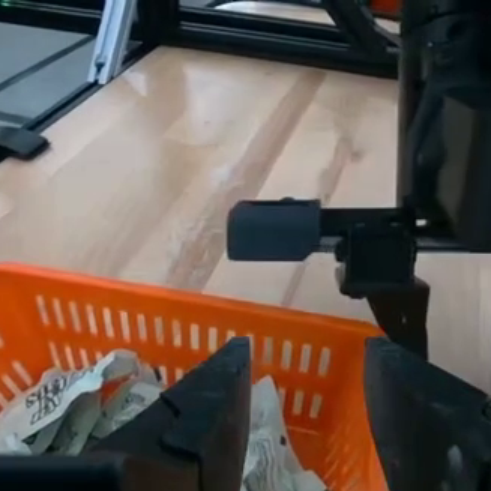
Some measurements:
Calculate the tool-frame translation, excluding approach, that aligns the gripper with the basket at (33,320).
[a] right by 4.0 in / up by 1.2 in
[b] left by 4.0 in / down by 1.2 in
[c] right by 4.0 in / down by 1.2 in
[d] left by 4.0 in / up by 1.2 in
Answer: b
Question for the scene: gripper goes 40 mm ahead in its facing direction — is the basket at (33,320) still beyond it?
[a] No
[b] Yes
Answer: b
